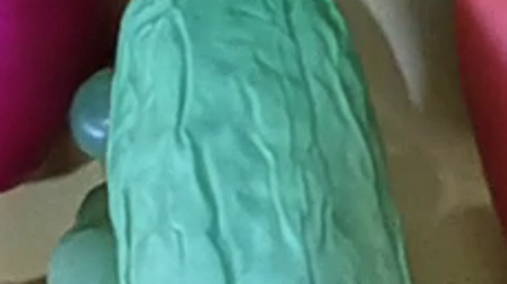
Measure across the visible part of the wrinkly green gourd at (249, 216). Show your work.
Physical span ≈ 3.2 cm
Endpoints: (115, 236), (388, 197)
Span in pixels = √((388 - 115)² + (236 - 197)²) = 276 px
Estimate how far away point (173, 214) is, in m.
0.080
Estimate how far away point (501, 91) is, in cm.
11.7
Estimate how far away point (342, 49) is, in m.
0.098
